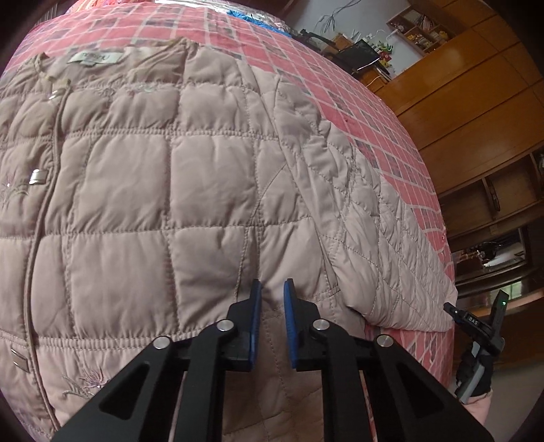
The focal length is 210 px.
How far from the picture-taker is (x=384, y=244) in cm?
18.5

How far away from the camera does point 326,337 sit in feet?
0.233

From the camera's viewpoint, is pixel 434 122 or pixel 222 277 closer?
pixel 222 277

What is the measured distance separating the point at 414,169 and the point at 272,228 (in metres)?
0.418

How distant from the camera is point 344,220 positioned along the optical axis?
0.170m

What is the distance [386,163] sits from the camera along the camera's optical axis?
27.8 centimetres

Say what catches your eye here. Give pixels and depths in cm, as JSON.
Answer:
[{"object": "beige quilted jacket", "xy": [153, 187], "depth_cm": 10.3}, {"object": "red plaid cover", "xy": [340, 85], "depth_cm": 29.7}, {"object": "sleeve", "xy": [374, 221], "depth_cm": 18.4}]

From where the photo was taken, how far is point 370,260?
0.549 ft

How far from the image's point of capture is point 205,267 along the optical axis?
0.106m

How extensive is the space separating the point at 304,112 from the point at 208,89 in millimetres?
101

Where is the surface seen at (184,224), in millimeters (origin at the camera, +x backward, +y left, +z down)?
(-107, 47, -4)

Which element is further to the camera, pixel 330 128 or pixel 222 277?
pixel 330 128

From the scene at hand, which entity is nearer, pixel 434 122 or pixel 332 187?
pixel 332 187

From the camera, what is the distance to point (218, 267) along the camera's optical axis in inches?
4.32

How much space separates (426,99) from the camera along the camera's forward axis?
1.048 m

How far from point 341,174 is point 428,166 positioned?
154.2cm

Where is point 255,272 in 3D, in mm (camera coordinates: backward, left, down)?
(-120, 9, 24)

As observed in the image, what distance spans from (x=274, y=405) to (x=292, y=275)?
0.088m
